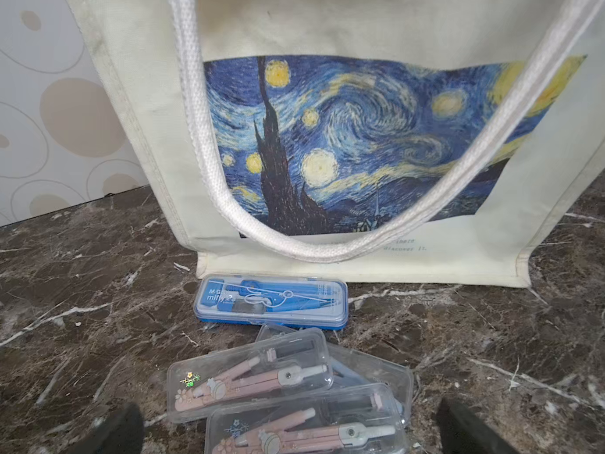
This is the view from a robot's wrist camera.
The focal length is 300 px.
Question: If the robot picked up the blue case seen at (306, 302) and carried it over to the canvas bag seen at (352, 87), would it move up or down in the image?
1: up
2: down
Answer: 1: up

Question: Does the blue case seen at (306, 302) have a width larger than 0.97 in?
1: No
2: Yes
Answer: 2: Yes

Question: In comparison to the canvas bag seen at (352, 87), how is the blue case seen at (306, 302) placed relative to the camera: closer or farther?
1: farther
2: closer
Answer: 1: farther

